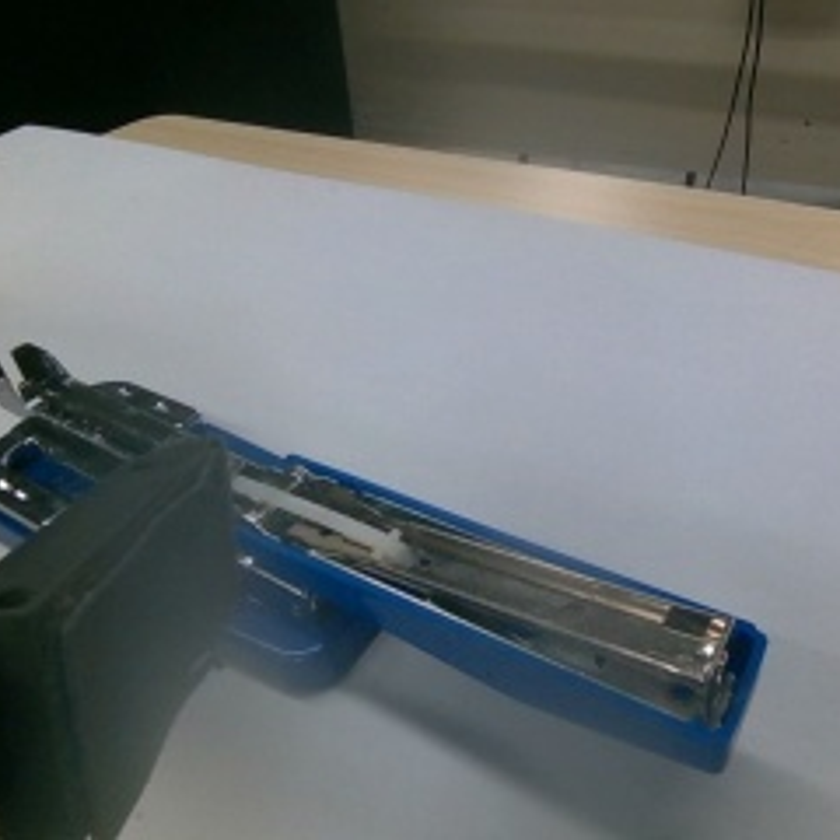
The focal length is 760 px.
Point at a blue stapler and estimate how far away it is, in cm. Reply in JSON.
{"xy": [362, 565], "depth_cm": 15.3}
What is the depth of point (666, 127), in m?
1.350
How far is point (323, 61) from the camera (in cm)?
120.2
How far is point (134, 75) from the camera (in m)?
0.913
